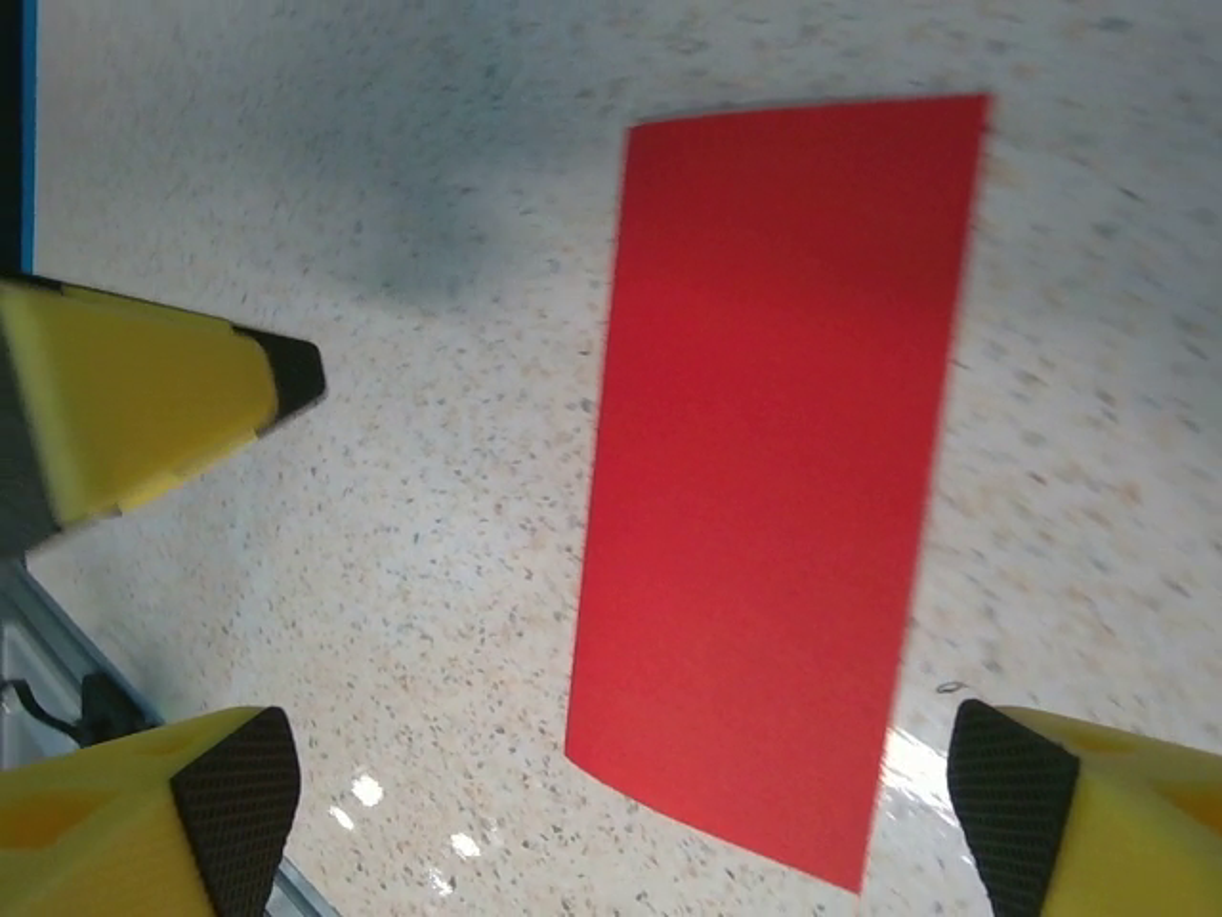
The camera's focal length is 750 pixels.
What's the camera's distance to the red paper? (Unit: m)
0.187 metres.
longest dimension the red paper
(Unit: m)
0.194 metres.
